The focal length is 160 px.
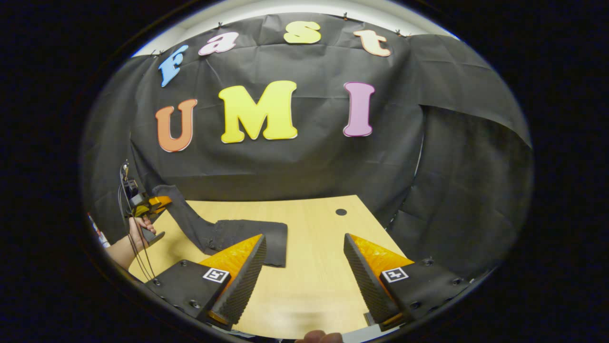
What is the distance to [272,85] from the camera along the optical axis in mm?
535

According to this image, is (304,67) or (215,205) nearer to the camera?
(304,67)

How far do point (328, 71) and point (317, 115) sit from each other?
26.4cm

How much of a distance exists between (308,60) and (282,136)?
445 mm

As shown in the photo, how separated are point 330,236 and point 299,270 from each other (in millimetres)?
198

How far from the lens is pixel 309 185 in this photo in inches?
29.15

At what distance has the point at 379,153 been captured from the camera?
721 millimetres

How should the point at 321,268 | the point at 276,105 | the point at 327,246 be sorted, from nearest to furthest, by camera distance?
the point at 321,268
the point at 327,246
the point at 276,105

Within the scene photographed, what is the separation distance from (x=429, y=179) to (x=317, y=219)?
712 mm

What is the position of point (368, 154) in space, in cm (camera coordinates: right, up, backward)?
(31.9, 12.1, -71.5)

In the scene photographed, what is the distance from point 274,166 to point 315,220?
0.325m

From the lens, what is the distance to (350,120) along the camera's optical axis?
63.3 centimetres

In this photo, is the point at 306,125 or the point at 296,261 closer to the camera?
the point at 296,261

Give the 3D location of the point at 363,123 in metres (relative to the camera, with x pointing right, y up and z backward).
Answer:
(0.277, 0.280, -0.645)

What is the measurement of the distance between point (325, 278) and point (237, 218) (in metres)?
0.460

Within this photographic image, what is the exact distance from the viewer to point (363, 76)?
55.5cm

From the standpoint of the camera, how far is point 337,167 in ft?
2.364

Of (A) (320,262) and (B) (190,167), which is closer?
(A) (320,262)

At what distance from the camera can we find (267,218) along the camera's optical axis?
0.623 m

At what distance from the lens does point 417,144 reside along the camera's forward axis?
27.48 inches

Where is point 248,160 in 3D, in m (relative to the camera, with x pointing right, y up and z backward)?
(-0.256, 0.074, -0.650)

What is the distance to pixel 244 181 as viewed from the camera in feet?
2.272

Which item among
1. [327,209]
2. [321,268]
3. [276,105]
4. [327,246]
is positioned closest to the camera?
[321,268]
